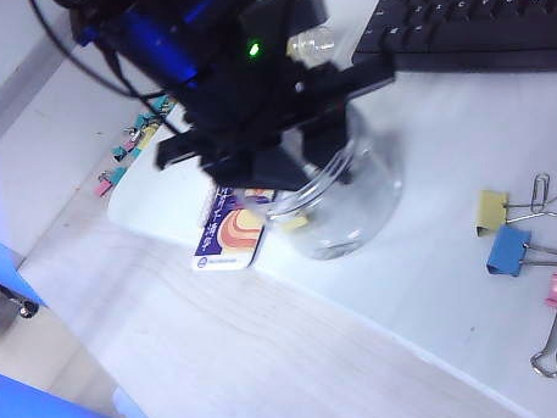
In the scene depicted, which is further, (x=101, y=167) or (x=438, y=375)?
(x=101, y=167)

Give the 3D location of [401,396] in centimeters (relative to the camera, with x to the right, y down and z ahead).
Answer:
(8.1, 12.3, 35.6)

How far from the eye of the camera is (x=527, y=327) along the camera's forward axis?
27.1cm

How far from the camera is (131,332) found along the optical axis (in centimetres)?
58.3

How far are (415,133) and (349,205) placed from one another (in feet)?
0.291

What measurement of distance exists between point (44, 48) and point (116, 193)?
10.35 inches

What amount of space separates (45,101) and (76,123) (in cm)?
5.0

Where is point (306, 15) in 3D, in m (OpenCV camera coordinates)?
(0.018, -0.124, 0.364)

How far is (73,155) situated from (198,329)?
43.2 centimetres

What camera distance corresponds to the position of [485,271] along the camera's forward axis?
11.94 inches

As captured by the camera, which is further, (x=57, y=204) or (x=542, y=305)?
(x=57, y=204)

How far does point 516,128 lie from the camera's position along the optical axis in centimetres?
34.6

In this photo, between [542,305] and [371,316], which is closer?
[542,305]

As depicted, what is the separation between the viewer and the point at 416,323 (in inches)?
12.29

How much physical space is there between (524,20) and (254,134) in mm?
194

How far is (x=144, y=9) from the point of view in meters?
0.252

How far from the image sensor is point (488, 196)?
1.047ft

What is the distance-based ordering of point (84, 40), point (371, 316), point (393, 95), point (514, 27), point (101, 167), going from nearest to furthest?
point (84, 40) < point (371, 316) < point (514, 27) < point (393, 95) < point (101, 167)

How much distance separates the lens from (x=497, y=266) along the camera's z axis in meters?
0.290

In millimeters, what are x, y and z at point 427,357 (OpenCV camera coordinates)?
(82, 82, 299)

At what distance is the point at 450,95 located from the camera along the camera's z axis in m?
0.399

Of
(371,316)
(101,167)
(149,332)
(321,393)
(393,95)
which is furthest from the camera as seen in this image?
(101,167)

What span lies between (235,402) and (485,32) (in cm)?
33.2
